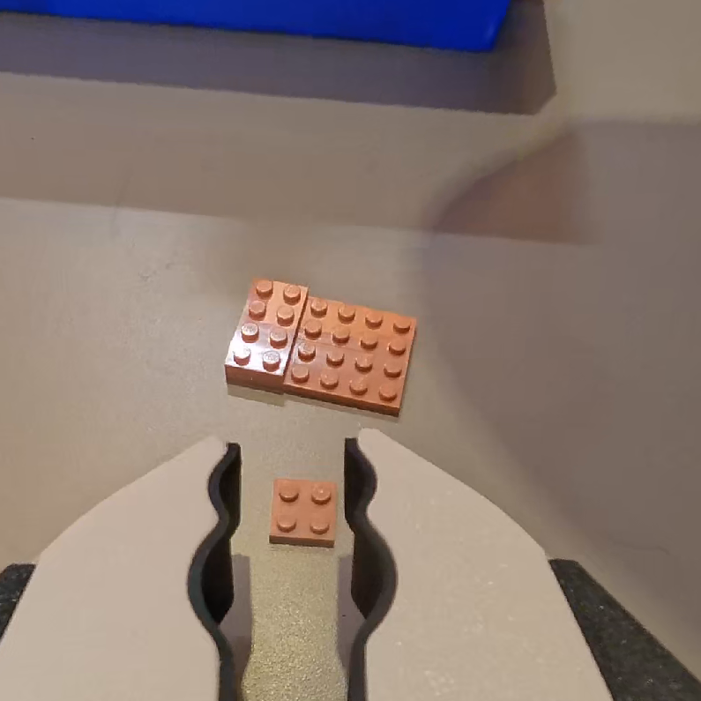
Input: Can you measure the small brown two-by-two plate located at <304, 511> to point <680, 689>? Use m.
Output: 0.109 metres
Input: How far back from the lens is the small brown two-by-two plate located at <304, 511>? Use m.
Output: 0.171 metres
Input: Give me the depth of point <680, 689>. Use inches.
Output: 2.9 inches
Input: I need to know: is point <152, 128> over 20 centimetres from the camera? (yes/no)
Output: Yes
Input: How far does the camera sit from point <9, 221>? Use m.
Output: 0.225 metres
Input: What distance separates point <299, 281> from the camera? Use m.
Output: 0.221 metres
